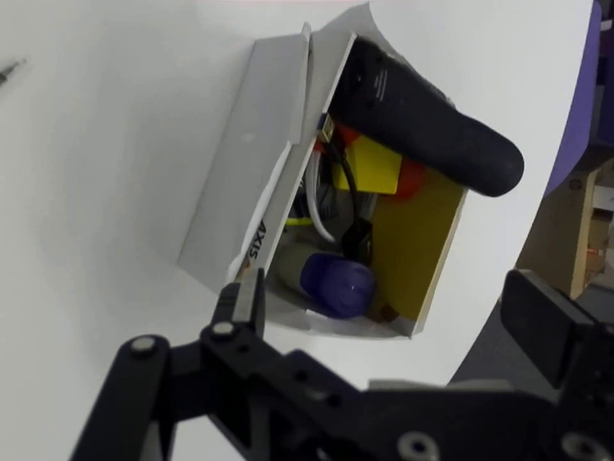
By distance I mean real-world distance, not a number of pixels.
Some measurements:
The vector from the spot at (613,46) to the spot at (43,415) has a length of 60.8 inches.
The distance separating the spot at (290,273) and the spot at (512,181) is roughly 7.5 inches.
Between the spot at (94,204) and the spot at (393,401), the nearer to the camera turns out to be the spot at (393,401).
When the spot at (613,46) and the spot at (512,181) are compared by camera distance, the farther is the spot at (613,46).
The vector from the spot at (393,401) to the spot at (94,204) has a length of 9.7 inches.
